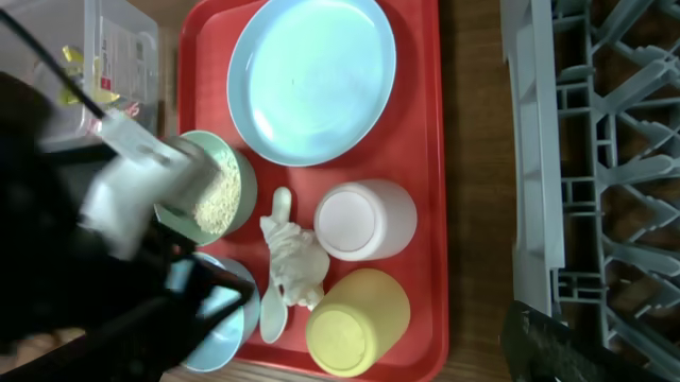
Give the depth of the surface at <362, 159> relative to the camera. Answer in a sentence. The depth is 33.5 cm.
What's the depth to the blue plate @ <310, 74>? Tell me briefly. Somewhere near 35.6 cm.
Camera distance of the surface at <147, 223>? Answer in a sentence. It's roughly 20.3 cm from the lens.
